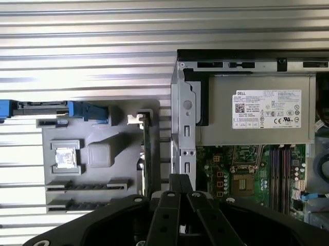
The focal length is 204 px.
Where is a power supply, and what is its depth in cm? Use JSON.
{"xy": [257, 109], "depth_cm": 22.3}
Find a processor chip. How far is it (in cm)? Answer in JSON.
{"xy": [65, 158], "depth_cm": 35.9}
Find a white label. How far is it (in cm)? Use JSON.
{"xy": [267, 108], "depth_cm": 22.3}
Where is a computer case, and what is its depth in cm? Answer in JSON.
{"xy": [182, 129], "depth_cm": 20.8}
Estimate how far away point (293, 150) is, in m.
0.37
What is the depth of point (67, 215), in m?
0.38
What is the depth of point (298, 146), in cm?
37.1
